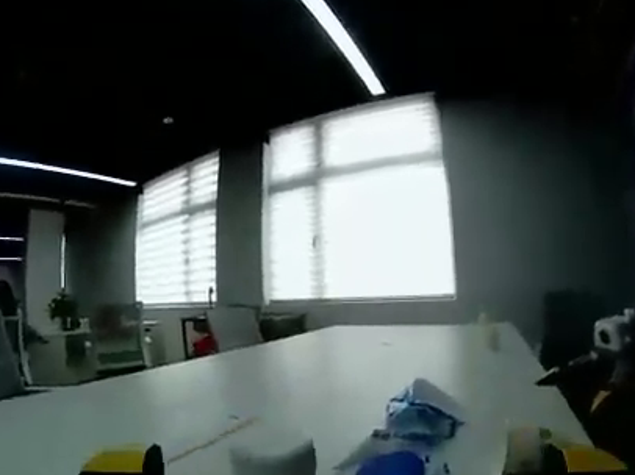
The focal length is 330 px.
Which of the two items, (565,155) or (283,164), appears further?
(283,164)

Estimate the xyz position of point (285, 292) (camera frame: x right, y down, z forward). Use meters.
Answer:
(-0.304, 0.513, 3.076)

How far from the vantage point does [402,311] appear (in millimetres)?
2490

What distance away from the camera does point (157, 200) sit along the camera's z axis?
4.277 meters

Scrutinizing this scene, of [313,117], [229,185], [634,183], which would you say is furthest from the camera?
[229,185]

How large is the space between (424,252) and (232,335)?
156.4 centimetres

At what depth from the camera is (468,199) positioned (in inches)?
92.51

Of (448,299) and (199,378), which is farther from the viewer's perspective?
(448,299)

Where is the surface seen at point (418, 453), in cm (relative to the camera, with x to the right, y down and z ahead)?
(12.4, 27.3, 34.2)

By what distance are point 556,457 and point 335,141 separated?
3.112 meters

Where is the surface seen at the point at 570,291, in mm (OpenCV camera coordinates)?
(1805, 316, 1862)

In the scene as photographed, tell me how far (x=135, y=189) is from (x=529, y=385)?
17.383 feet

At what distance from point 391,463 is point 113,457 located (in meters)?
0.349

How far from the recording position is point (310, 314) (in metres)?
2.893

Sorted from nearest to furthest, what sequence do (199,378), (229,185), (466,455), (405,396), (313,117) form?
1. (466,455)
2. (405,396)
3. (199,378)
4. (313,117)
5. (229,185)

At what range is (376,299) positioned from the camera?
2.634 metres

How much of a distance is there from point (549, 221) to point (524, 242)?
0.879 ft

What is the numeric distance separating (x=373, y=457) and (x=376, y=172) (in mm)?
2629

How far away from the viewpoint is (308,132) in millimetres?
3183

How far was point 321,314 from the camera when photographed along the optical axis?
2.839 meters

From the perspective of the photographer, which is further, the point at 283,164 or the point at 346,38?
the point at 283,164

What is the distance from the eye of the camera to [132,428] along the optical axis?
0.463 metres

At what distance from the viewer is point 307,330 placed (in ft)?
9.472
